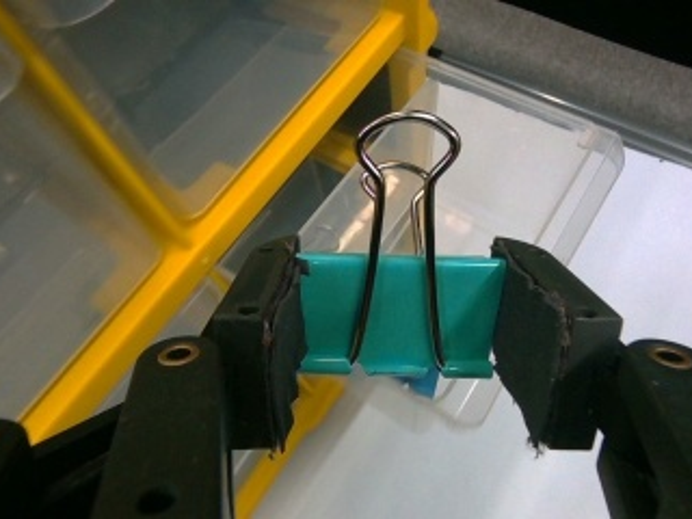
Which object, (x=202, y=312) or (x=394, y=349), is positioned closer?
(x=394, y=349)

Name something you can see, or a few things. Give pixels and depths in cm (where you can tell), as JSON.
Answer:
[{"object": "teal binder clip", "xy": [396, 314], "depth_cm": 9.5}, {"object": "clear drawer", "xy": [530, 163]}]

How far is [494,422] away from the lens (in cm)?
30.4

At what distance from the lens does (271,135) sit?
155 millimetres

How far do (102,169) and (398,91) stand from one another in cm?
14.0

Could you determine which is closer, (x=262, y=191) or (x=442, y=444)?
(x=262, y=191)

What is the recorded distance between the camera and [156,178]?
121 mm

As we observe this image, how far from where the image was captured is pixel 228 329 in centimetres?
7.4

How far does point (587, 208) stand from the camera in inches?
6.01

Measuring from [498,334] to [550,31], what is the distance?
55.69 inches

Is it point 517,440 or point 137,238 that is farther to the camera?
point 517,440

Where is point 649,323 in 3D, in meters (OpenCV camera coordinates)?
(0.211, 0.044, 0.321)

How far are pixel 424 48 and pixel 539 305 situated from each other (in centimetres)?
14.8

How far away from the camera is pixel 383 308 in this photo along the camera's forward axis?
3.72 inches

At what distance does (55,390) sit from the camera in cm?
12.5

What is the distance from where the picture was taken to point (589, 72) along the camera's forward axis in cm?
117.3

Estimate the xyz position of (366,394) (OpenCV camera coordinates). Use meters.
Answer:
(0.014, 0.093, 0.323)

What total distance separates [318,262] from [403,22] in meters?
0.132
